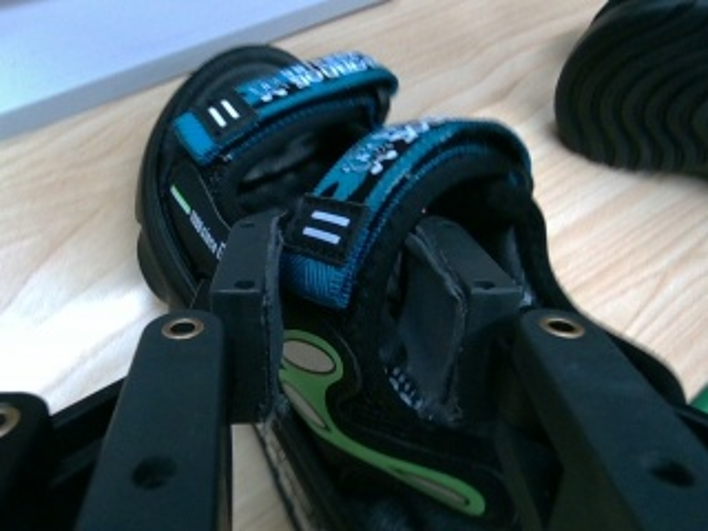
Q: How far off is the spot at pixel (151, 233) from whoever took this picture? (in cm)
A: 13.4 cm
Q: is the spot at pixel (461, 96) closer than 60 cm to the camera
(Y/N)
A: Y
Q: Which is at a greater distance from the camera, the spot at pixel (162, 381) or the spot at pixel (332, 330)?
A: the spot at pixel (332, 330)
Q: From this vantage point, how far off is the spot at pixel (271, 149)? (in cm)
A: 13.2 cm
